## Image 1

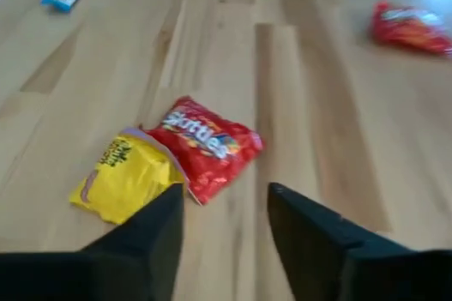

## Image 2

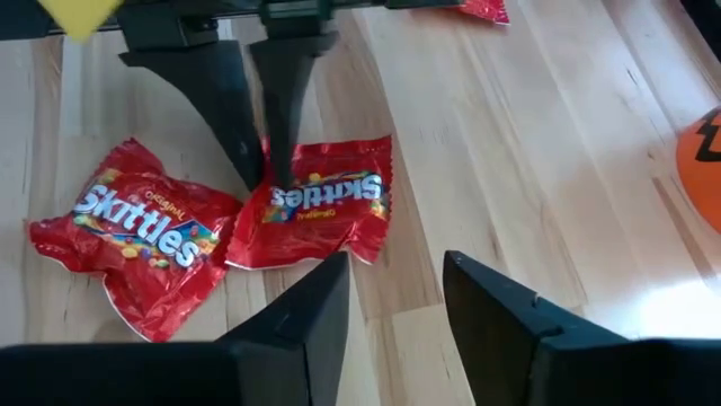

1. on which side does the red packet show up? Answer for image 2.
left
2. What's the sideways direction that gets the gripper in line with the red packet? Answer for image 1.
right
